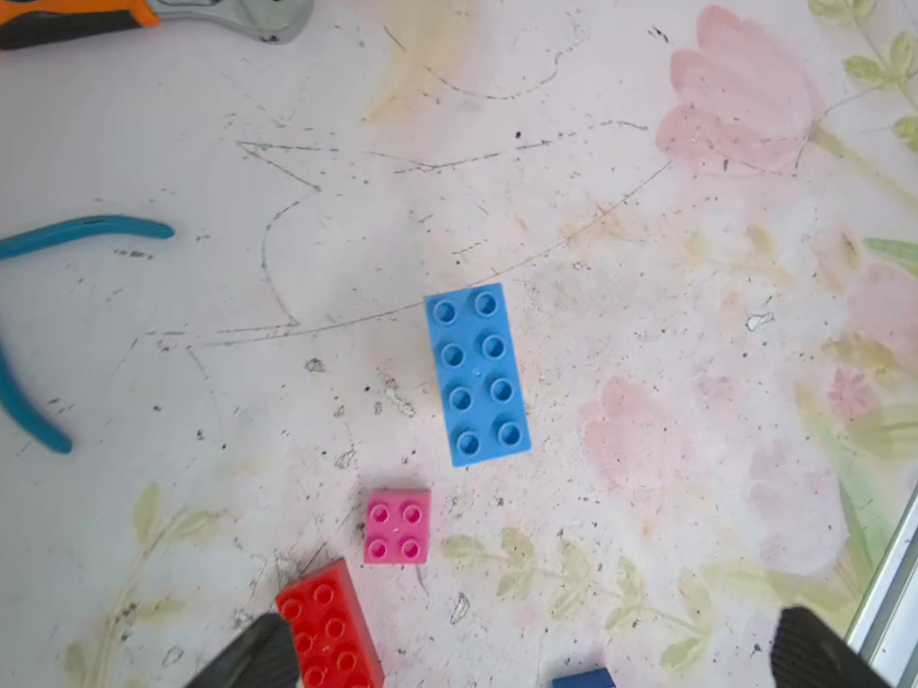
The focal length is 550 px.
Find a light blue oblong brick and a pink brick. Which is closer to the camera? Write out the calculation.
Light blue oblong brick: pixel (477, 371), depth ≈ 21.6 cm
Pink brick: pixel (397, 525), depth ≈ 28.0 cm
Compare the depths: 21.6 < 28.0
Answer: light blue oblong brick
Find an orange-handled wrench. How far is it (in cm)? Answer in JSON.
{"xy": [100, 15], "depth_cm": 28.8}
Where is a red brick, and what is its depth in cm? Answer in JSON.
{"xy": [329, 640], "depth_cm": 27.3}
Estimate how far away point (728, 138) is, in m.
0.341
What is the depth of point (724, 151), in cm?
34.1
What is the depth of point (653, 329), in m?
0.326
